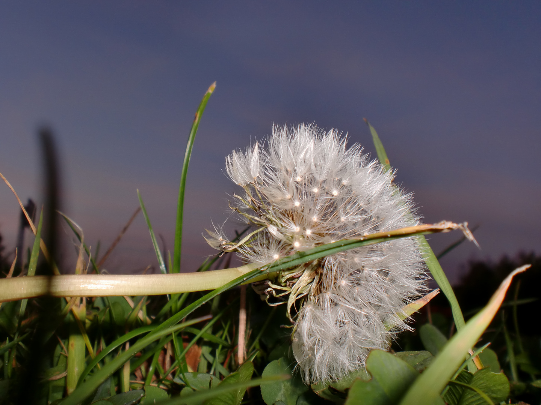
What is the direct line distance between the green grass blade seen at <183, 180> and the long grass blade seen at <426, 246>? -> 4.3 cm.
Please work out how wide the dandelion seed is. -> 3.8 cm.
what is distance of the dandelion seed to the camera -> 6.5 cm.
